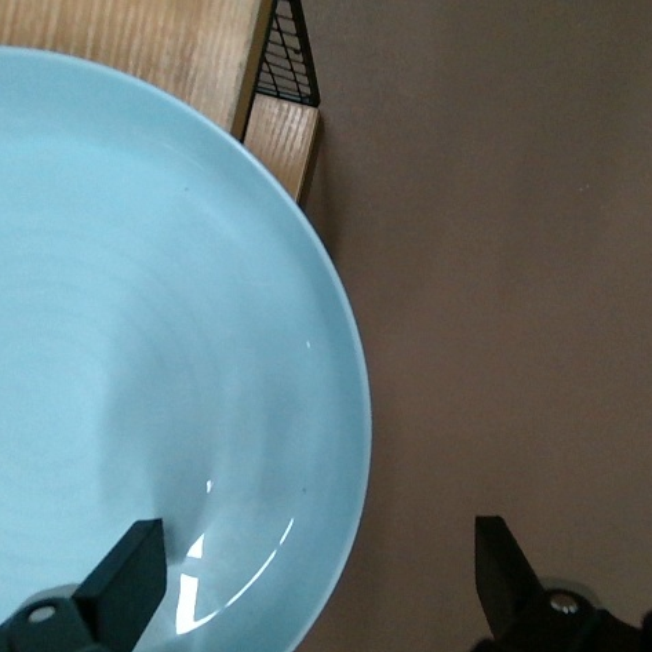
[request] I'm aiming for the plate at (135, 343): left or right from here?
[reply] left
